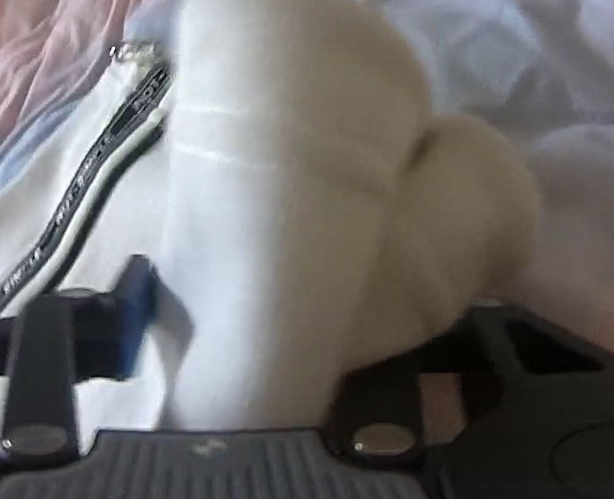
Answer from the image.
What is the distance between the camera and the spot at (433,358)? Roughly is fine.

about 9 cm

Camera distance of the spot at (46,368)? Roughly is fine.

about 7 cm

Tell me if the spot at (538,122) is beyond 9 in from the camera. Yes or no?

no

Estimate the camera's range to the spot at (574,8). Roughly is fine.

about 19 cm

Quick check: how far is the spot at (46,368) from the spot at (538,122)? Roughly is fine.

about 16 cm

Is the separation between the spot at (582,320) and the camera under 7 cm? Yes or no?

no

